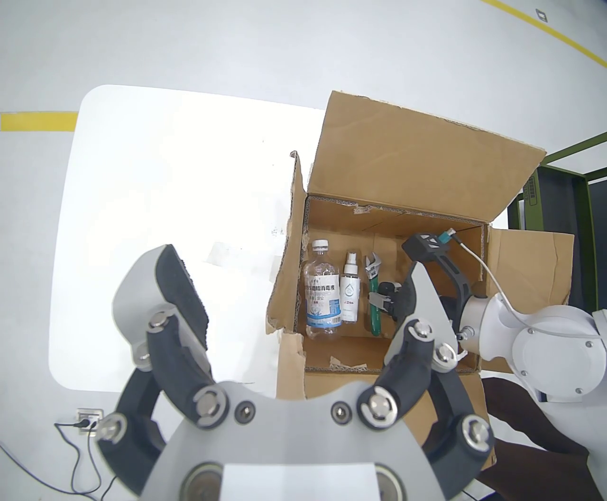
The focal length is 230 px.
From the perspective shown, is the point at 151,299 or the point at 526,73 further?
the point at 526,73

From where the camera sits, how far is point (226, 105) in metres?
0.46

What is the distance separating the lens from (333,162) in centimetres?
27.7

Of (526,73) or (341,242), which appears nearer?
(341,242)

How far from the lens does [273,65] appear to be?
44.67 inches

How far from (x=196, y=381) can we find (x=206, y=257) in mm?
395

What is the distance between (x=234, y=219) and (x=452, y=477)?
445 millimetres

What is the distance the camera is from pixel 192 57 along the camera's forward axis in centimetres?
106.8

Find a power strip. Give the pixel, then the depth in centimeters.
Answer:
(92, 417), 86.2 centimeters

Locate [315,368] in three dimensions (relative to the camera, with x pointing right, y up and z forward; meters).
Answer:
(0.026, -0.151, 0.295)

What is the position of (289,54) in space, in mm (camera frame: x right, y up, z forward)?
(-35, 1054, 1155)

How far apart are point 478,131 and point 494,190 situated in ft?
0.34

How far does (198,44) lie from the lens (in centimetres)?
107.8

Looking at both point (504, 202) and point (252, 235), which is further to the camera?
point (252, 235)

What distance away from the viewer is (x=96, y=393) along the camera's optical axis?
882mm

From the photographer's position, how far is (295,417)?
0.179ft

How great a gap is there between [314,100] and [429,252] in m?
1.17

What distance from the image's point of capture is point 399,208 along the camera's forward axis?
0.33 m
